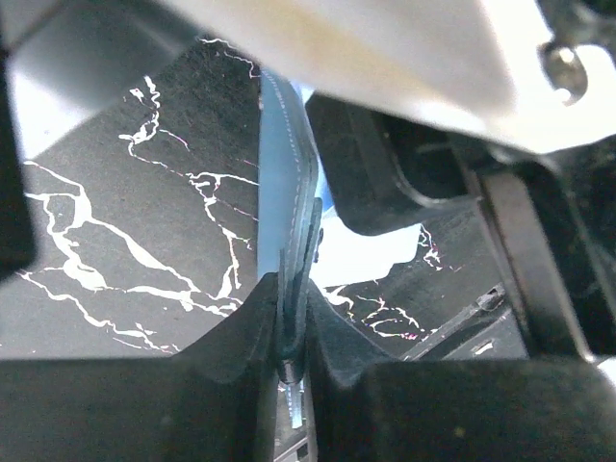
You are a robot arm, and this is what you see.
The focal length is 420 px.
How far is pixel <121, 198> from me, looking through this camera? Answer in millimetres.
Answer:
about 171mm
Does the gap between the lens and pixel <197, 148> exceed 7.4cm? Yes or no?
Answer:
yes
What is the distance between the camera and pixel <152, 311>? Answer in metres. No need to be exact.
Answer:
about 0.21m
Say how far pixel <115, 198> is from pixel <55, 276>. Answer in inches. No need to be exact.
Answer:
about 2in
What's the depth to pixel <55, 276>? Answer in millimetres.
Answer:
about 185mm
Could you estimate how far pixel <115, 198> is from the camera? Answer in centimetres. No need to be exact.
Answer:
about 17cm
